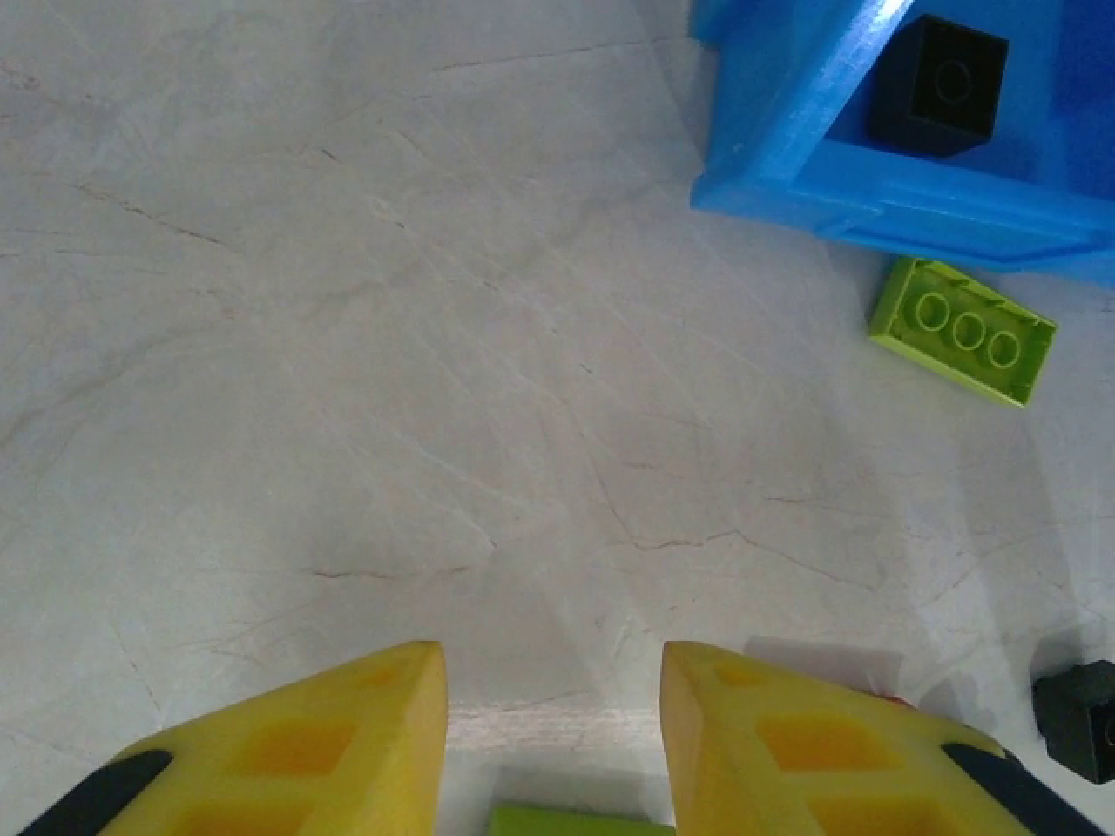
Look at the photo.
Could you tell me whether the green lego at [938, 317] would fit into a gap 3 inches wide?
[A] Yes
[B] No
A

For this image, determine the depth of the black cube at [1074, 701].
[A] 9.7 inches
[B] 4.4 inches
A

